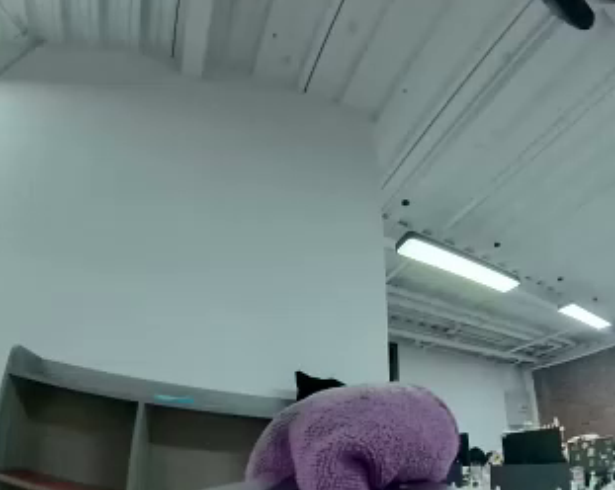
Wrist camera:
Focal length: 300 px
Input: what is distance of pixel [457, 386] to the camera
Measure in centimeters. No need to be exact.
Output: 399 centimeters
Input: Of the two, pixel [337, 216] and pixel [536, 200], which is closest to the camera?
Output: pixel [337, 216]
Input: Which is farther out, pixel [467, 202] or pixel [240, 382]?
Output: pixel [467, 202]
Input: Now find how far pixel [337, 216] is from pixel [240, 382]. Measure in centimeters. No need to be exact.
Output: 72 centimeters
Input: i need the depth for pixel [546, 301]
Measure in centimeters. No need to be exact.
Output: 285 centimeters
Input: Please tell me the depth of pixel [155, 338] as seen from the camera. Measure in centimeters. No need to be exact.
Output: 70 centimeters
